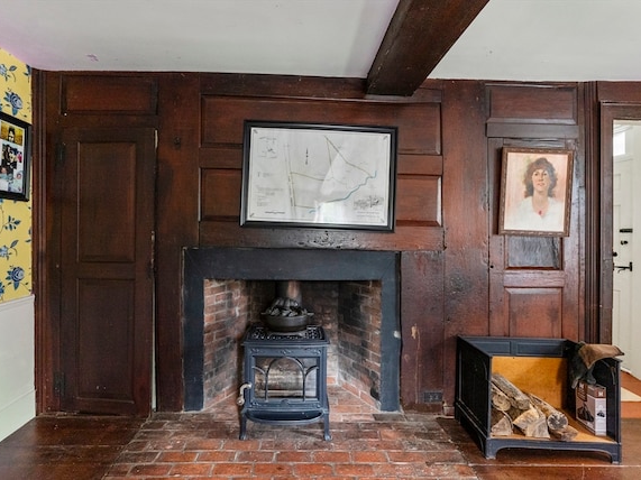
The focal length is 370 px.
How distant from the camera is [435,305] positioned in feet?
7.99

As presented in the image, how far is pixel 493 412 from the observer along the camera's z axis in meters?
2.12

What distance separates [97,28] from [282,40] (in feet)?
3.10

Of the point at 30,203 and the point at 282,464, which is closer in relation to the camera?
the point at 282,464

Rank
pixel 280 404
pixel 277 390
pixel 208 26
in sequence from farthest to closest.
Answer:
pixel 277 390, pixel 280 404, pixel 208 26

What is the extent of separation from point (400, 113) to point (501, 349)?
5.40ft

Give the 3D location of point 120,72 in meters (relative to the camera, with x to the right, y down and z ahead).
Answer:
(-1.28, -1.07, 2.30)

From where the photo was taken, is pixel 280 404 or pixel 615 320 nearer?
pixel 280 404

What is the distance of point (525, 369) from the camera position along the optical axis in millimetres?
2395

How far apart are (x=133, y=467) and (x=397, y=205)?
2069 millimetres

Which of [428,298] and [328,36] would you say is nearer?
[328,36]

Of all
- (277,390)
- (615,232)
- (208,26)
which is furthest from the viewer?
(615,232)

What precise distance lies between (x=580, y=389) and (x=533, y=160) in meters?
1.40

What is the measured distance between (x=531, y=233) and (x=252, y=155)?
1874 mm

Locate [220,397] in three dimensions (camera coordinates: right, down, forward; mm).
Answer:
(-695, 1093, 2525)

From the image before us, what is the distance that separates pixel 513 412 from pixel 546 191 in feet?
4.51

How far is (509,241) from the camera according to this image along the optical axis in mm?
2472

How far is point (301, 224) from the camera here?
234cm

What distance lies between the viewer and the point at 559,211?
2.44 metres

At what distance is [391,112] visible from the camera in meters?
2.41

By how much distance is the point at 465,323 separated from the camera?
96.4 inches

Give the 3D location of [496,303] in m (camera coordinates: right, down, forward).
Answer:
(1.15, 0.41, 2.45)

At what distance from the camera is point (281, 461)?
1.88 metres
